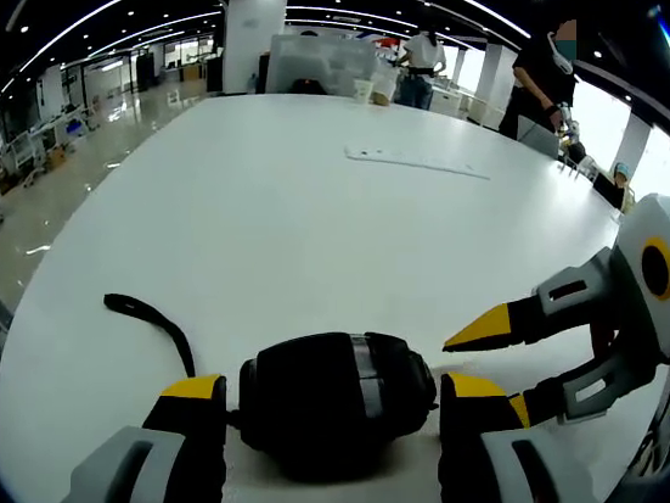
Query: What's the z-distance of the short black strap at 151,318 from the camera? Use a full sentence.
Result: The z-distance from the camera to the short black strap at 151,318 is 16.7 centimeters.
Query: is the camera less than 10 centimeters away from the point at 204,195
Yes or no?
Result: no
Query: Which one is closer up, the point at 538,166 or the point at 366,389? Use a full sentence.
Result: Comparing the point at 538,166 with the point at 366,389, the nearer to the camera is the point at 366,389.
Query: Is the point at 316,107 nearer to the point the photo was taken from than the point at 354,309? Yes or no?
Result: no
Query: depth from camera for the point at 529,221
Use a full sentence.
Result: The z-distance from the camera to the point at 529,221 is 38.0 centimeters.
Query: What's the camera's distance to the point at 446,308? Use a full sentence.
Result: The distance between the lens and the point at 446,308 is 21.8 centimeters.
Query: Calculate the distance from the short black strap at 151,318 to the point at 529,221. Use a full sentence.
Result: The straight-line distance between the short black strap at 151,318 and the point at 529,221 is 57.1 centimeters.
